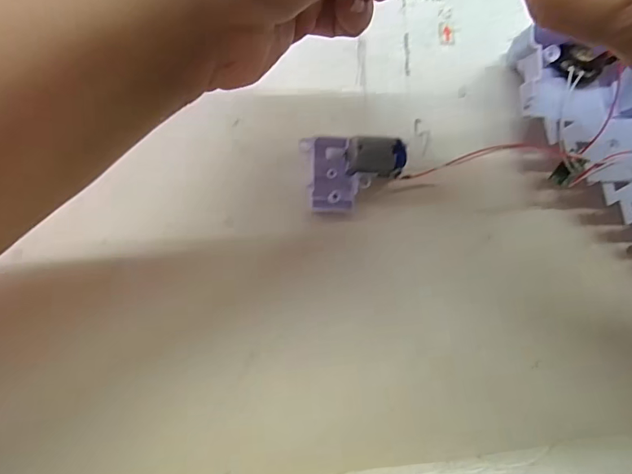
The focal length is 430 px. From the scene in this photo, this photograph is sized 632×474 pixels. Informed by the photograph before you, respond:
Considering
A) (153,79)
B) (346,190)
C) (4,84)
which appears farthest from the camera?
(346,190)

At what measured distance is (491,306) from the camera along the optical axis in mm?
225

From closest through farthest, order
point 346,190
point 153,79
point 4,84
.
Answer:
point 4,84 → point 153,79 → point 346,190

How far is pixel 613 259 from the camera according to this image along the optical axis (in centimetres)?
24.2

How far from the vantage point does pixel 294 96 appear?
21.7cm

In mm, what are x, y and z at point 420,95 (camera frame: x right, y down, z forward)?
(55, -75, 229)

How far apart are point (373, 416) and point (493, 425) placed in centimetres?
6.4

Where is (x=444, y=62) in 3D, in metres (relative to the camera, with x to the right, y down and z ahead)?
(0.069, -0.094, 0.232)

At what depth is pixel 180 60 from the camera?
0.369ft

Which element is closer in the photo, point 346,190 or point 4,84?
point 4,84

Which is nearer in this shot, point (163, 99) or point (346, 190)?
point (163, 99)

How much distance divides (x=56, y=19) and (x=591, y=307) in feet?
0.88

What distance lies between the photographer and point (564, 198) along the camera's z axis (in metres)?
0.24

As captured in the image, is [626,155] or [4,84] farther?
[626,155]

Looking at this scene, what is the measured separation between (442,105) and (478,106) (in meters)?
0.02

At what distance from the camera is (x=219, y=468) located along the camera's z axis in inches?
7.82

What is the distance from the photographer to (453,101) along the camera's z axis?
231mm

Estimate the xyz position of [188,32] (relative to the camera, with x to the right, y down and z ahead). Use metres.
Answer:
(-0.031, -0.050, 0.107)

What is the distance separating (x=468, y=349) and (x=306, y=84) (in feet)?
0.52

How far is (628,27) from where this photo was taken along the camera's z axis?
0.12m

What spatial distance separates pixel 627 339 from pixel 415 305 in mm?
126

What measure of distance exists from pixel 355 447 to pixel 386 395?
0.03 metres

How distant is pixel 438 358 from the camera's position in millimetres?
221
